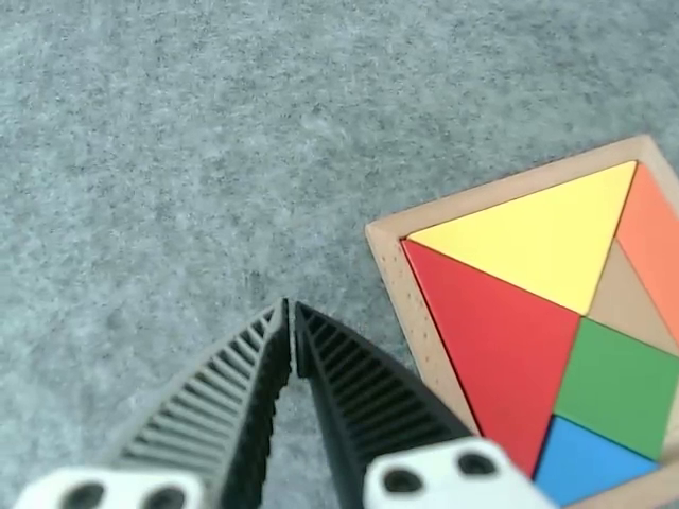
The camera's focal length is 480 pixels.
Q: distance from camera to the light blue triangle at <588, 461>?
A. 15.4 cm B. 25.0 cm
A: A
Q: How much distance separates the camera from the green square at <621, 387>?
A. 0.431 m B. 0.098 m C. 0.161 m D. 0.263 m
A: C
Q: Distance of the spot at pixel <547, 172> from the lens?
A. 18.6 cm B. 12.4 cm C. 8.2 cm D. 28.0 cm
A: A
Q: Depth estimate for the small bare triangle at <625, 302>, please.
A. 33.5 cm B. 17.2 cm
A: B
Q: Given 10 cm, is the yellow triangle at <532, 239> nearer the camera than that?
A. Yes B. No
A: B
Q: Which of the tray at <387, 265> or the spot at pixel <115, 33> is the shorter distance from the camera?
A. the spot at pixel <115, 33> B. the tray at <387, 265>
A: B
